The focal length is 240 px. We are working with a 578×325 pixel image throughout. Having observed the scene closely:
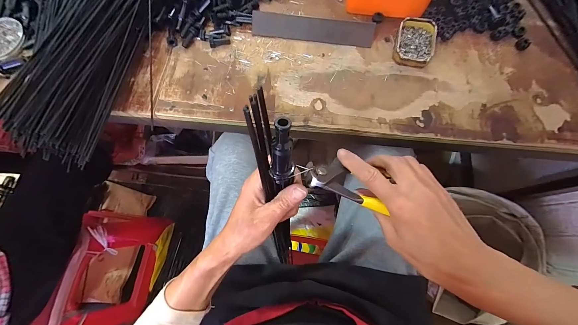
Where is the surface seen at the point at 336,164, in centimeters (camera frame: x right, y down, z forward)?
(5.2, 0.2, 26.8)

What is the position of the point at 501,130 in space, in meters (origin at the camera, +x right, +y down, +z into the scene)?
(0.325, -0.049, 0.372)

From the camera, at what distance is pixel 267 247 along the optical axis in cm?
44.4

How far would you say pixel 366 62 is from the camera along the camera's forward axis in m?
0.425

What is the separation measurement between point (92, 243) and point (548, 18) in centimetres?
114.5

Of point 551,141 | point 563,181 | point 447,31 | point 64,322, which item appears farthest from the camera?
point 64,322

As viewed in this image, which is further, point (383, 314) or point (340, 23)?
point (340, 23)

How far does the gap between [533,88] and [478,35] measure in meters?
0.123

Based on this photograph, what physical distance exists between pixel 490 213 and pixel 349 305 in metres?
0.552

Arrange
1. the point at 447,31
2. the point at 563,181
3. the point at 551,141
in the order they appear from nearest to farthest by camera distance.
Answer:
the point at 551,141
the point at 447,31
the point at 563,181

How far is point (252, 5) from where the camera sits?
0.462m

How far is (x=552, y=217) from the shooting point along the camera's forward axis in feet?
1.968

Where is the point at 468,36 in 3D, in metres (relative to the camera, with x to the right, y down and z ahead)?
(0.311, -0.218, 0.423)

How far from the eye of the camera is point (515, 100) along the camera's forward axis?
38.4 centimetres

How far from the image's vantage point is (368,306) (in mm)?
390

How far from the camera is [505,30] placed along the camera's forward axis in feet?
1.350

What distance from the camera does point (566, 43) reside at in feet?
1.295

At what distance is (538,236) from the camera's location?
58.4cm

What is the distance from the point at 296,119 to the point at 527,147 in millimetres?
344

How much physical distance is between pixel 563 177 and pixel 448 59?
45.4cm

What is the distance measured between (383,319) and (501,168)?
67.0 cm

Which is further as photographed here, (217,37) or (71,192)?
(71,192)
